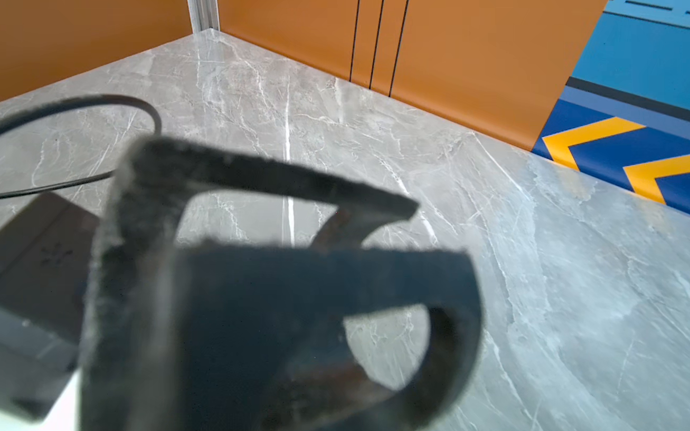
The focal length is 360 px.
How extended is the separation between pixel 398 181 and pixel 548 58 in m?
0.216

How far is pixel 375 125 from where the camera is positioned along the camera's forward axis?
45.4 centimetres

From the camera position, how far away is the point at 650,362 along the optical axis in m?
0.285

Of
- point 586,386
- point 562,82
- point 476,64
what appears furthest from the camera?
point 476,64

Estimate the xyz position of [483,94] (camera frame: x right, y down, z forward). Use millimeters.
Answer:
(176, -149, 476)

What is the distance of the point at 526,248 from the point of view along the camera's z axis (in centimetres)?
34.4

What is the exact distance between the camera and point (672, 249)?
364 mm

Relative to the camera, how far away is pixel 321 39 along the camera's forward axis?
0.558m

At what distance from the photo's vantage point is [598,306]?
0.312 metres

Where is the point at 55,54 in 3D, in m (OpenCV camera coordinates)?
(-0.446, -0.232, 0.476)

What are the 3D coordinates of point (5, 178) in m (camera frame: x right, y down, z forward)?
(-0.352, -0.035, 0.323)

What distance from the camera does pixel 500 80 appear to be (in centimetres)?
45.6

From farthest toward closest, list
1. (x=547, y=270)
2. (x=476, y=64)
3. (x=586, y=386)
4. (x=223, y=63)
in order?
(x=223, y=63) > (x=476, y=64) > (x=547, y=270) > (x=586, y=386)

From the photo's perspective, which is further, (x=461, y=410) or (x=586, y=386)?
(x=586, y=386)

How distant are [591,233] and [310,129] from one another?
302 millimetres

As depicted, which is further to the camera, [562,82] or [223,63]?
[223,63]

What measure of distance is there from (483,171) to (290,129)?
226 mm

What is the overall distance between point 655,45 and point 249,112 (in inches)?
16.82

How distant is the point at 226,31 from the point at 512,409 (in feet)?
2.334

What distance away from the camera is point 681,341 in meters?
0.300

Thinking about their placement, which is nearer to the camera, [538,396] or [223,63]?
[538,396]

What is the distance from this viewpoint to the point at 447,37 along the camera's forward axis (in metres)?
0.457

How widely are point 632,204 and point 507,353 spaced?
9.36 inches
